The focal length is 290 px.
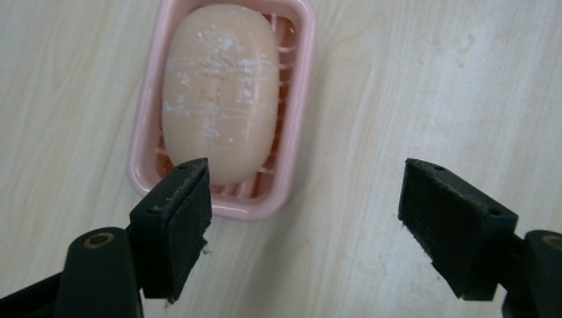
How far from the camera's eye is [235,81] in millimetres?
134

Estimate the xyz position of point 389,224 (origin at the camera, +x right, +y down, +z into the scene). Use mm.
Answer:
(64, 39, 170)

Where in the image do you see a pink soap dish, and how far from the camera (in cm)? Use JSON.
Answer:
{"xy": [300, 119], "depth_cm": 14.3}

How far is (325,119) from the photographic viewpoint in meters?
0.174

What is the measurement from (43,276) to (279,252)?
0.149 m

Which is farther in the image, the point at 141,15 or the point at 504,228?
the point at 141,15

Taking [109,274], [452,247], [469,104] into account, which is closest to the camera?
[109,274]

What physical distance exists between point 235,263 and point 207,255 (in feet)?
0.058

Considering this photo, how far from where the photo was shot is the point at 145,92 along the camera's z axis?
150mm

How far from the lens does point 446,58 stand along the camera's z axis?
17.3 cm

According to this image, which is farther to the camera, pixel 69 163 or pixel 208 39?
pixel 69 163

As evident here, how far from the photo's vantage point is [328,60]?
0.176 meters

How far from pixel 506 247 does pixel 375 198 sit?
0.340ft

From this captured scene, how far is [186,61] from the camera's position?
13.6 centimetres

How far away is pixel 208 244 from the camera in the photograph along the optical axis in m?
0.175

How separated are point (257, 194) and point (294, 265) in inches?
2.10

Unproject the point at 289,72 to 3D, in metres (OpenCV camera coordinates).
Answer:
(0.005, -0.047, 0.156)

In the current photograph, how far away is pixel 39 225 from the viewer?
18.1cm
